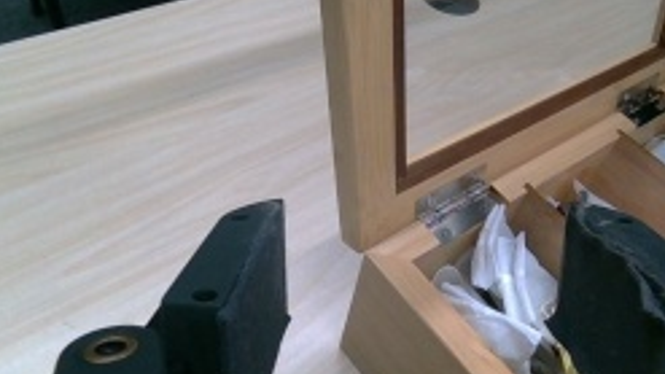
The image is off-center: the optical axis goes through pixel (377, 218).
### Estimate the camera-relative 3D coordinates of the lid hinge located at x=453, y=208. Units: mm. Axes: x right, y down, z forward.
(30, -4, 231)

